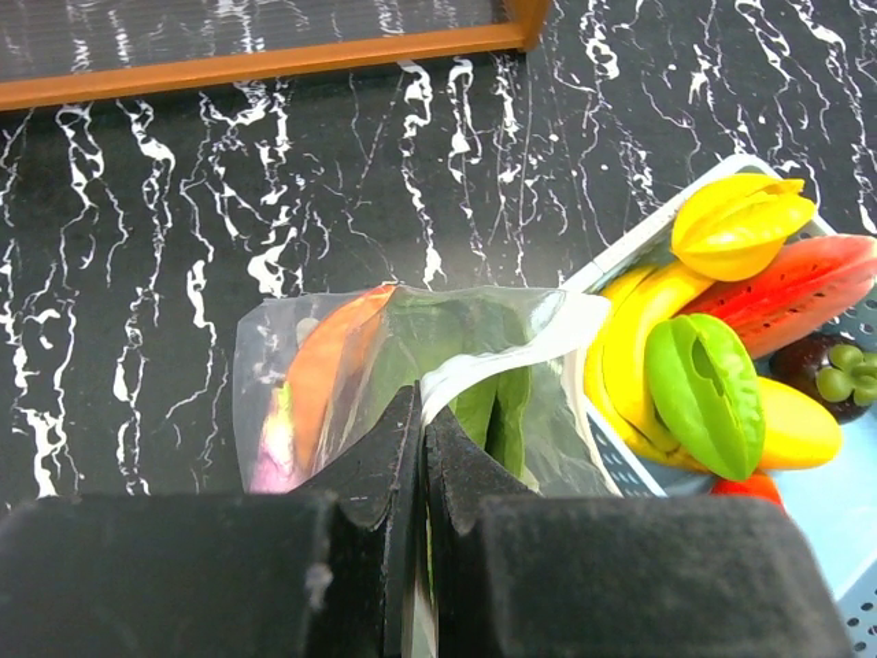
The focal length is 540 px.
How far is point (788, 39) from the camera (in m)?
0.490
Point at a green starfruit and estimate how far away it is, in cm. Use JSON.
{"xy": [706, 395], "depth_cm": 29.9}
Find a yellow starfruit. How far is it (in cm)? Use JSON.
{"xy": [740, 224], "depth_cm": 31.7}
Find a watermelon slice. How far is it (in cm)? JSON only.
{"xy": [809, 281], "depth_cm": 32.0}
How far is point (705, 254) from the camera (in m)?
0.320
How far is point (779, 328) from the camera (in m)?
0.349
